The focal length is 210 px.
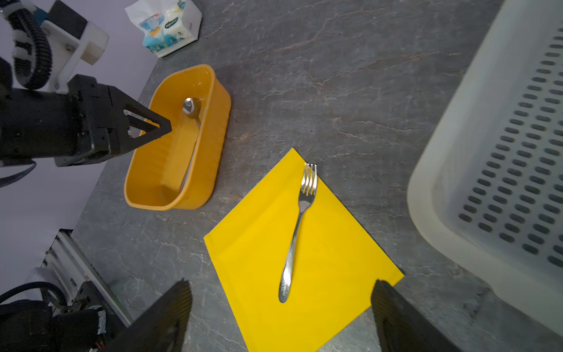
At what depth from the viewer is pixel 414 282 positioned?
218 millimetres

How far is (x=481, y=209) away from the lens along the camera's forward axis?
0.676 ft

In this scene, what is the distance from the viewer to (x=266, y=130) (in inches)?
13.98

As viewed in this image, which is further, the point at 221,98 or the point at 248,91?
the point at 248,91

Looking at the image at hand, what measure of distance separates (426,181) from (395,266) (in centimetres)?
12.1

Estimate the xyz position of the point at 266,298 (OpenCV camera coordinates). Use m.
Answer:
(-0.019, 0.147, 0.277)

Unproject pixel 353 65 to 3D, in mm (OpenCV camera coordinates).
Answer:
(108, -156, 318)

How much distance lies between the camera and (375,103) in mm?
287

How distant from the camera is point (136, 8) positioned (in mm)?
508

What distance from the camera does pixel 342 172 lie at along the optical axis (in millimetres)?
280

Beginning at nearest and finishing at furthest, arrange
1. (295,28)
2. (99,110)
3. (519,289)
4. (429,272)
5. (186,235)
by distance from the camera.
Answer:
1. (519,289)
2. (99,110)
3. (429,272)
4. (186,235)
5. (295,28)

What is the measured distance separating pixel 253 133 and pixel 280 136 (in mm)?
54

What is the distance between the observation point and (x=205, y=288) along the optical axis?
1.053ft

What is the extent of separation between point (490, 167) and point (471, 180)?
20 millimetres

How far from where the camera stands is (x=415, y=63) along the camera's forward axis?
0.28 metres

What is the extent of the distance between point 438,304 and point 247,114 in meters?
0.35

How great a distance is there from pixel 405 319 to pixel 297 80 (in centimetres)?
34.6

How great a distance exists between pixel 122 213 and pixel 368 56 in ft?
1.82

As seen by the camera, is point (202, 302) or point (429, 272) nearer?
point (429, 272)

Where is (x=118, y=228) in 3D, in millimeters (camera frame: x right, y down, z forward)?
(-348, 104, 456)

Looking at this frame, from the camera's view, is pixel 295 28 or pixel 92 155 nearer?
pixel 92 155

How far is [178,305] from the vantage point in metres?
0.09

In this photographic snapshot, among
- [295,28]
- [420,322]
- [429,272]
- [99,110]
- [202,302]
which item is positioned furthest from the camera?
[295,28]
